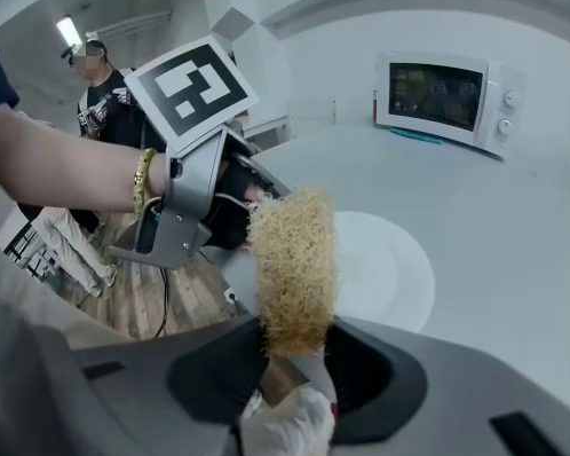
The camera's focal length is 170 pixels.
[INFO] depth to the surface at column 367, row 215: 18.4 cm
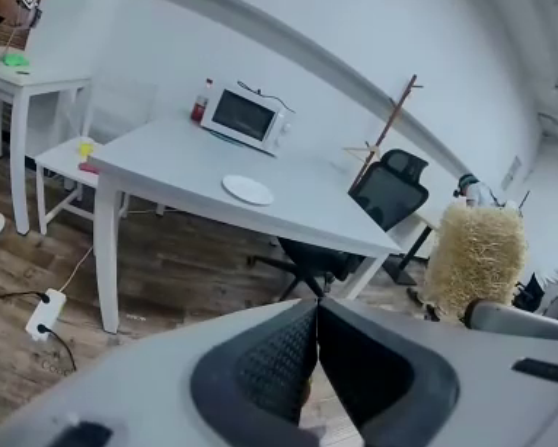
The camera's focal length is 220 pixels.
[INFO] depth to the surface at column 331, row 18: 98.3 cm
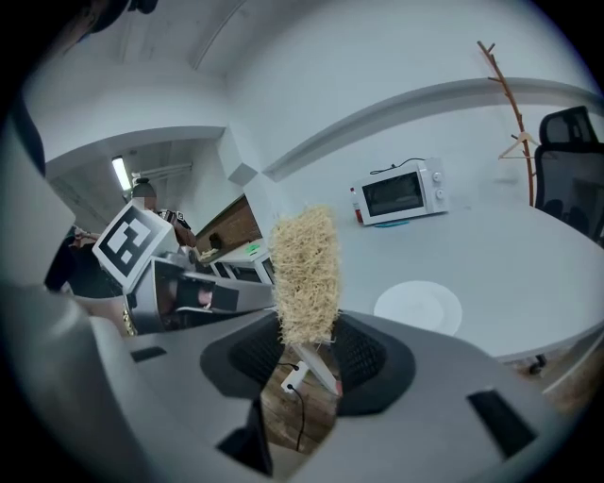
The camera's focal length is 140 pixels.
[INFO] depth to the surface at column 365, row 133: 87.4 cm
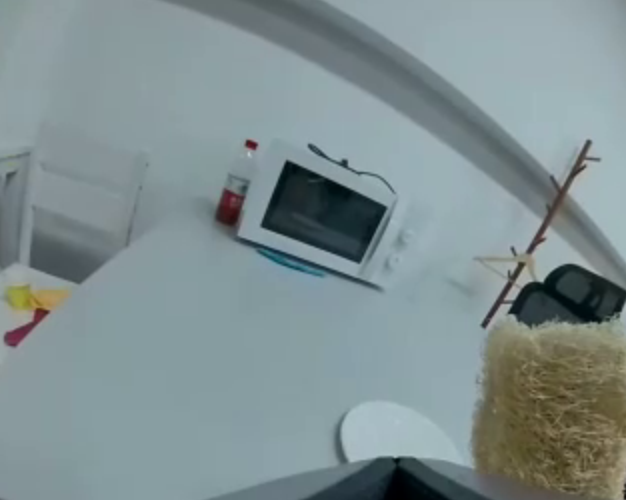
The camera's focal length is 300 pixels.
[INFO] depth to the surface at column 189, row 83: 99.1 cm
